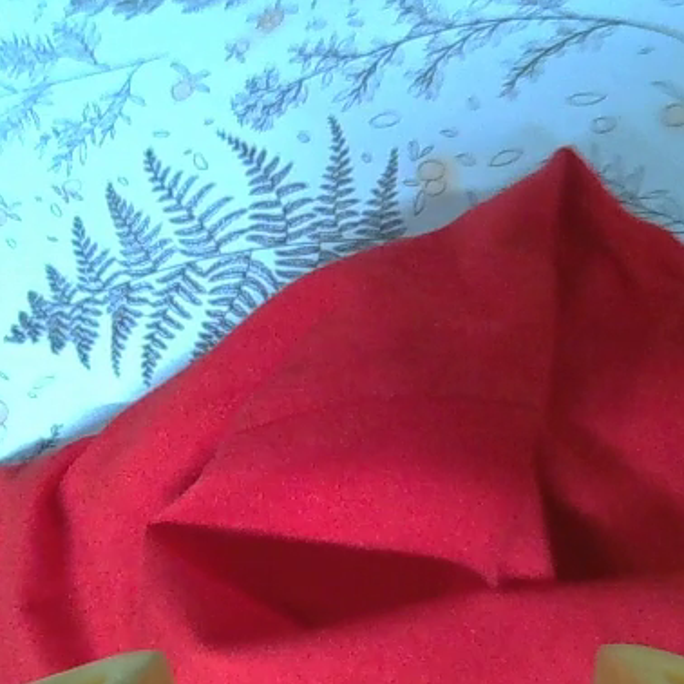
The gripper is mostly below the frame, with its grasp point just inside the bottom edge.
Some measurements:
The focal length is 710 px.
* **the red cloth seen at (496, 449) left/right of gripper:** right
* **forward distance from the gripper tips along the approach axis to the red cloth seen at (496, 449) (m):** 0.07
